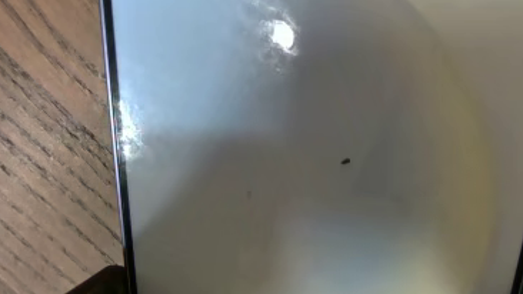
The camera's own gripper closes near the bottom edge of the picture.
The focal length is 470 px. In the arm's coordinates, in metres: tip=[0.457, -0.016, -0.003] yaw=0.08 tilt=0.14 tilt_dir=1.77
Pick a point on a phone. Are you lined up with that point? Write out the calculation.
Phone: pixel (347, 7)
Spot straight below the gripper: (324, 293)
Error right in the image ≈ 0.004 m
Error up in the image ≈ 0.057 m
Image right, in the arm's axes = (cos(yaw), sin(yaw)) = (cos(0.08), sin(0.08)) = (0.997, 0.080)
Image up, in the arm's axes = (-sin(yaw), cos(yaw)) = (-0.080, 0.997)
Move = error right × image right + error up × image up = 0.004 × (0.997, 0.080) + 0.057 × (-0.080, 0.997) = (-0.001, 0.057) m
Target = tip + move = (0.457, -0.016) + (-0.001, 0.057) = (0.456, 0.041) m
Distance to move = √((-0.001)² + 0.057²) = 0.057 m
Lined up (within 0.02 m)? 0.057 ≥ 0.02, so no
